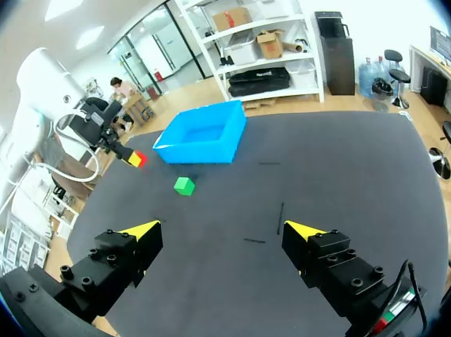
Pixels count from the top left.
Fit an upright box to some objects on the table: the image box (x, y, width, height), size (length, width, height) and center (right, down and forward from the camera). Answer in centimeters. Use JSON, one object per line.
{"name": "green cube", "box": [174, 177, 21, 19], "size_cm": [3.7, 3.4, 2.6], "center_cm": [-8.9, 4.4, 37.2]}

